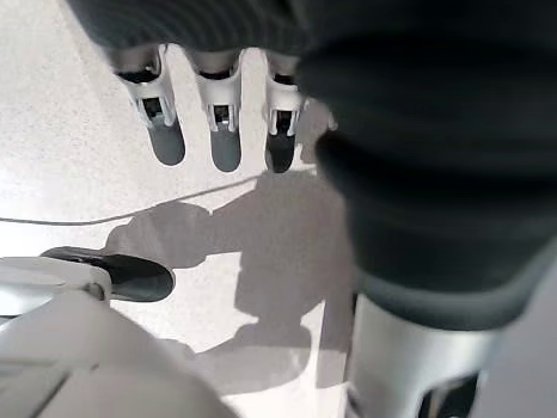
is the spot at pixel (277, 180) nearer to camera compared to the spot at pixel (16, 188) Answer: No.
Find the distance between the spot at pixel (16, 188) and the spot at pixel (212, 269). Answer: My estimate is 12.5in.
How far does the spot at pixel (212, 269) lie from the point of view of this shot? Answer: Close to 24.6in.
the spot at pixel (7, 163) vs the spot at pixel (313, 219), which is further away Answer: The spot at pixel (313, 219) is the farther one.
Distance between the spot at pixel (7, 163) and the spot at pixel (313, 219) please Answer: Roughly 19.5in.
